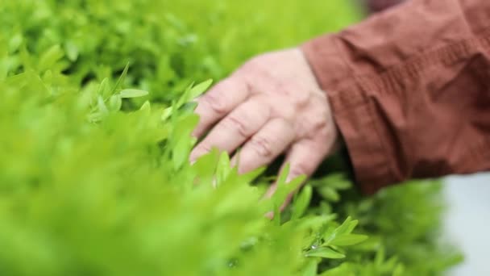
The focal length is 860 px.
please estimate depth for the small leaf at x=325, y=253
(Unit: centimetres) approximately 67.6 cm
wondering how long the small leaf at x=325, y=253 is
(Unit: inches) approximately 1.2 in
